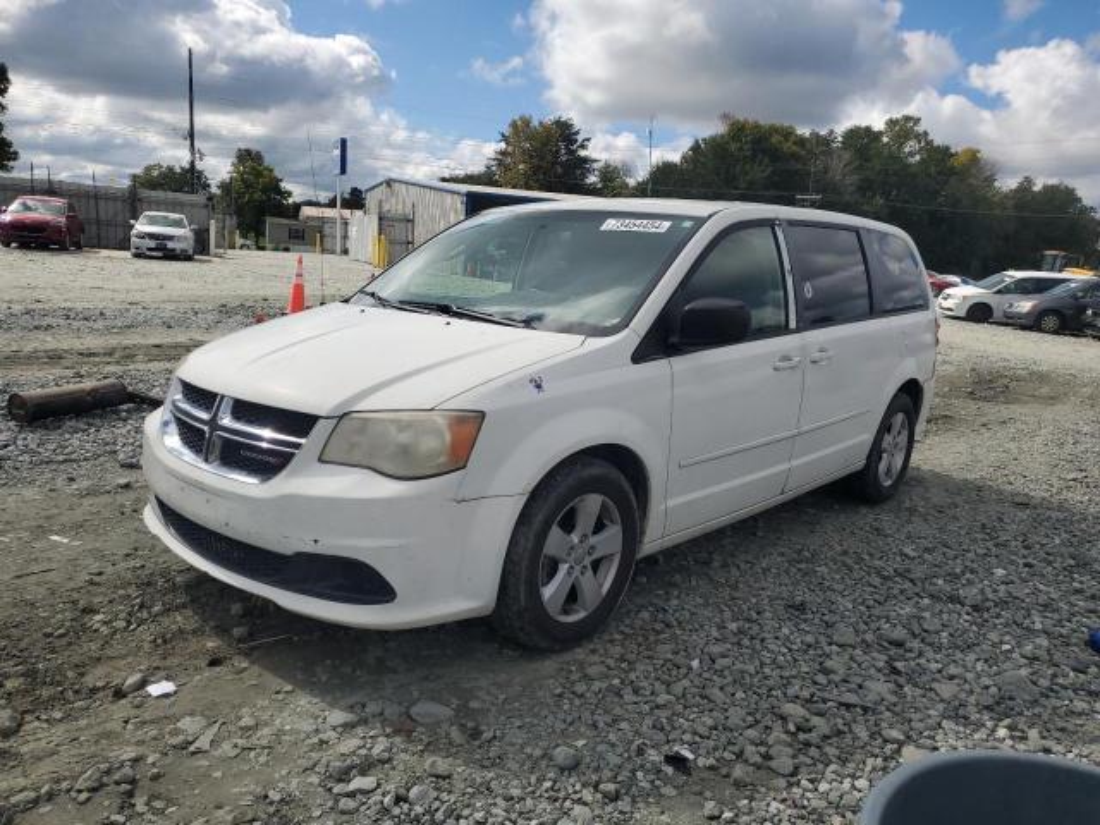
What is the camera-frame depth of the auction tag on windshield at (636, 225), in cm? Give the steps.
Opposite edges: (602, 224), (670, 227)
Real size across the view ≈ 32.8 cm
Size in pixels = √((670 − 602)² + (227 − 224)²) = 68 px
Focal length ≈ 900 px
Distance = focal length × real size / size in pixels = 900 × 32.8 / 68 = 434.1 cm
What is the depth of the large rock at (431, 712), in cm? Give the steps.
Opposite edges: (408, 711), (454, 714)
Real size across the view ≈ 15.7 cm
Size in pixels = √((454 − 408)² + (714 − 711)²) = 46 px
Distance = focal length × real size / size in pixels = 900 × 15.7 / 46 = 307.2 cm
